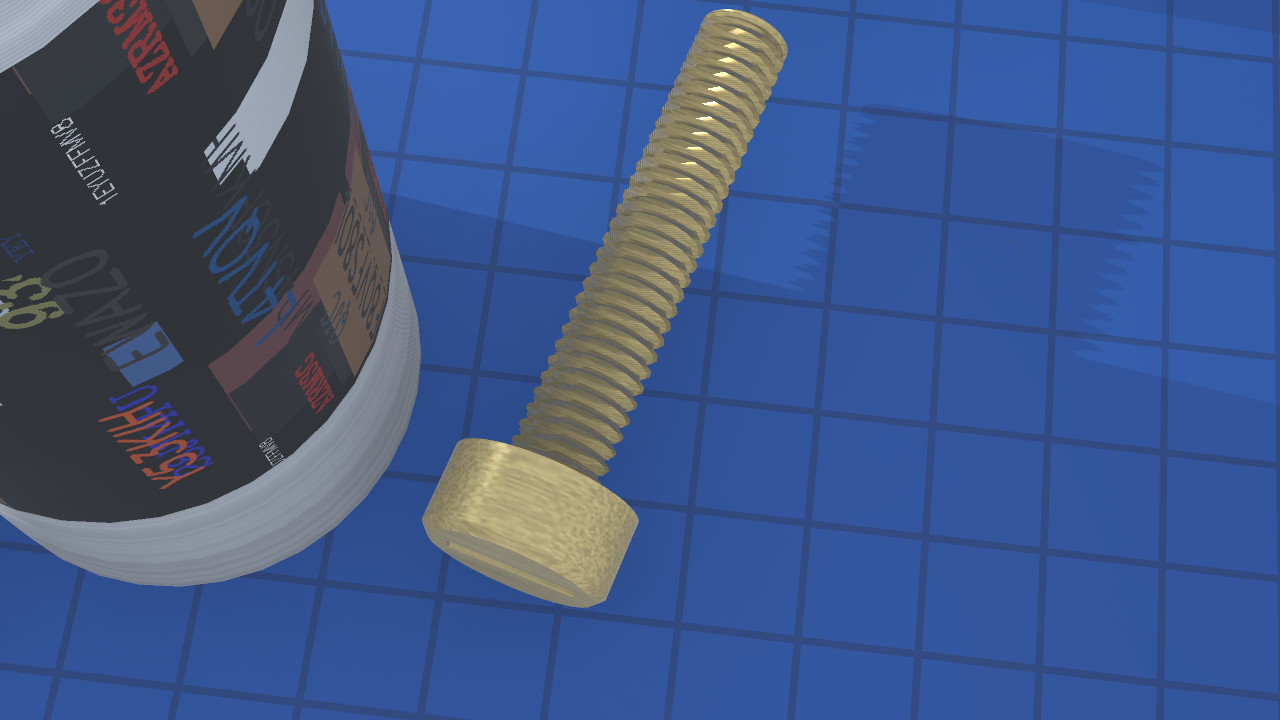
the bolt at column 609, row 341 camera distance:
27 centimetres
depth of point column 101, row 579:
27 centimetres
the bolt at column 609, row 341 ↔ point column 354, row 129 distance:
7 centimetres
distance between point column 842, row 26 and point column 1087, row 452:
9 centimetres
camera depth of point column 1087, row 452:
28 centimetres
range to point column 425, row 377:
29 centimetres
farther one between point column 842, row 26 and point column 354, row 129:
point column 842, row 26
